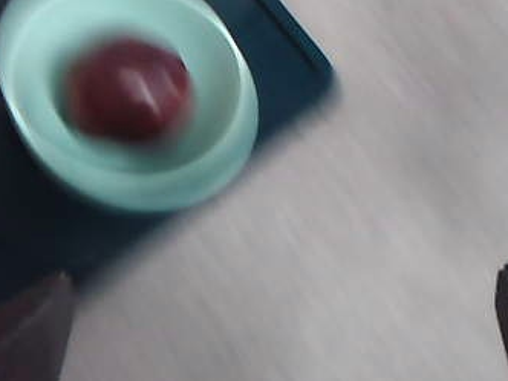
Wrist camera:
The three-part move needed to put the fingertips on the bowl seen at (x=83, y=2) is 10.8 cm to the left, 0.2 cm up and 25.8 cm forward.
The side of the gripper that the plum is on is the left.
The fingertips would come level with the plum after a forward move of 22.7 cm.
